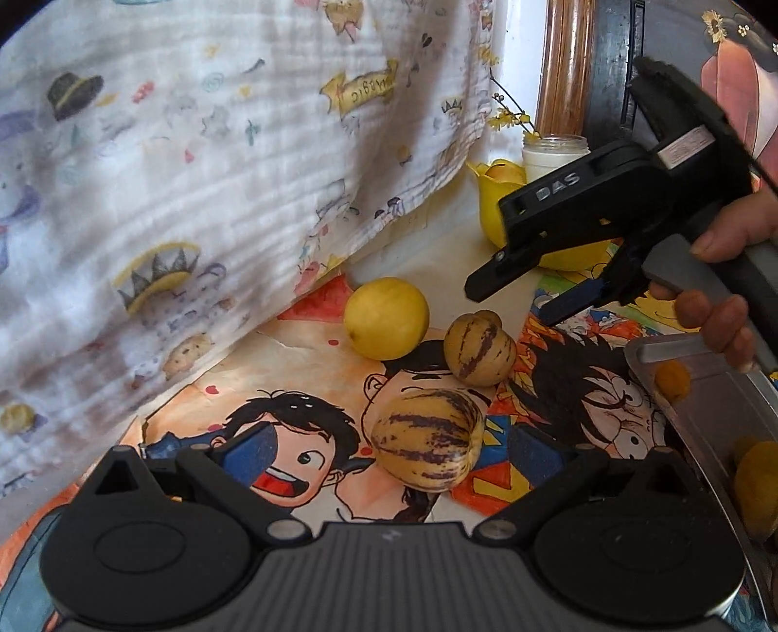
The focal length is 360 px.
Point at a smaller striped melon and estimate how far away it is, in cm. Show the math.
Pixel: (479, 347)
Opposite edges: (458, 317), (499, 384)
Span in the image = √((499 − 458)² + (384 − 317)²) = 79 px
Actual span ≈ 5.0 cm
Depth = focal length × actual span ÷ span in the image = 360 × 5.0 ÷ 79 = 22.8 cm
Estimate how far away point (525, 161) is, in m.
0.362
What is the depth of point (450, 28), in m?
0.247
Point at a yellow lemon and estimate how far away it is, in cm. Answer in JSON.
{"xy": [387, 318], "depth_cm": 22.7}
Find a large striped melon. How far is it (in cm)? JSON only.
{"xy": [428, 440], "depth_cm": 14.6}
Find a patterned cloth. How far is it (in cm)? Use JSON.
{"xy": [195, 170], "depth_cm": 10.6}
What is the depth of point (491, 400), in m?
0.227
